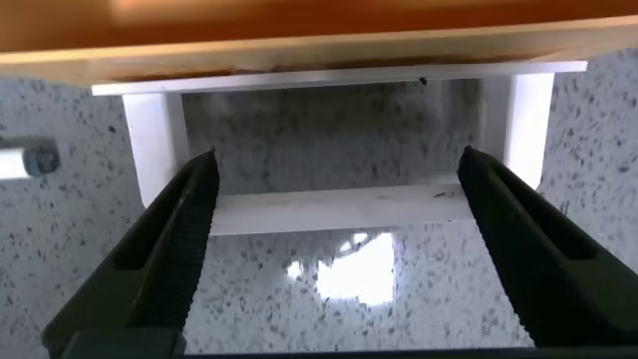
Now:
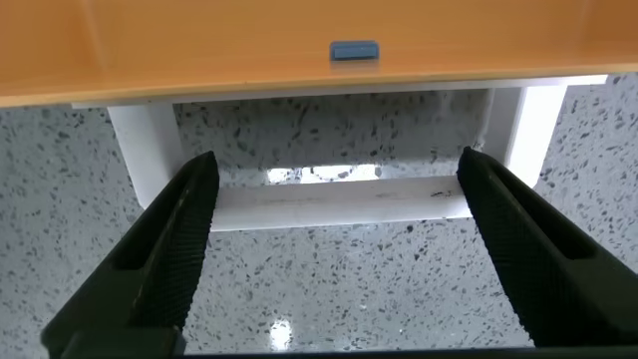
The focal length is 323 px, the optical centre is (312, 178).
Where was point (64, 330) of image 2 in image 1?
on the gripper
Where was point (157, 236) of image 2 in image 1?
on the gripper
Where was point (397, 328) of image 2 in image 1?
out of view
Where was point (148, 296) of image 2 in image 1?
on the gripper
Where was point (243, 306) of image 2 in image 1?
out of view
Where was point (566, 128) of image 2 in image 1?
hidden
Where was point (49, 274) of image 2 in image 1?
out of view
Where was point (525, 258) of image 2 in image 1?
on the gripper
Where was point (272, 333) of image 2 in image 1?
out of view
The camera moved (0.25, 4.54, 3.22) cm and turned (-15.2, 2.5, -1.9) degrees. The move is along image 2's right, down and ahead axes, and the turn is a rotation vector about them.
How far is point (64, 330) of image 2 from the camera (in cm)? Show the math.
Same point in image 1: it moves with the camera, so can't triangulate
Depth by eye ≈ 6.0 cm
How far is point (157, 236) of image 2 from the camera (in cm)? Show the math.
Same point in image 1: it moves with the camera, so can't triangulate
Depth by eye ≈ 8.3 cm
